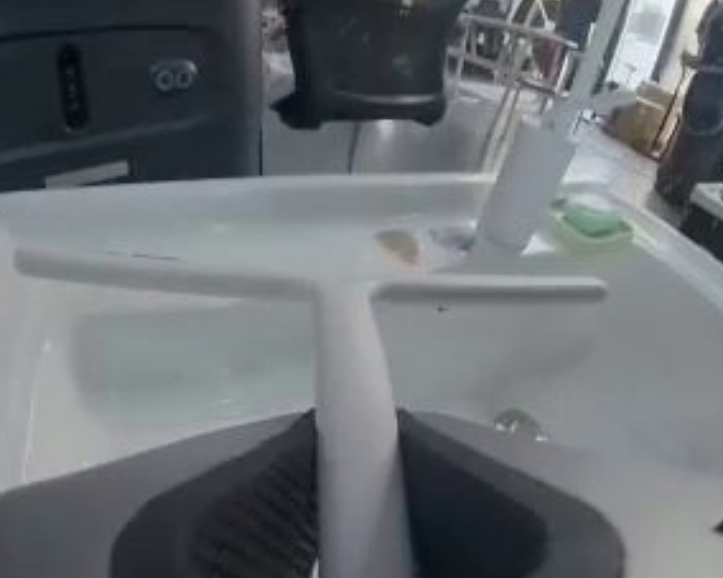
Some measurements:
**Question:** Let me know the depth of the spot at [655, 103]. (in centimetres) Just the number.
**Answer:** 356.2

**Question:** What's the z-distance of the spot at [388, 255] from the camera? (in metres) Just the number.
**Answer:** 0.307

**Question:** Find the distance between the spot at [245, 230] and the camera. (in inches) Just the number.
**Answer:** 11.2

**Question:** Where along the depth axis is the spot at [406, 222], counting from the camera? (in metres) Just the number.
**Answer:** 0.340

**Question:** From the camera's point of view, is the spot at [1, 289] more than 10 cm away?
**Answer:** yes

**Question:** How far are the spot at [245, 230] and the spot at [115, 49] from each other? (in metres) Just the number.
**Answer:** 0.261

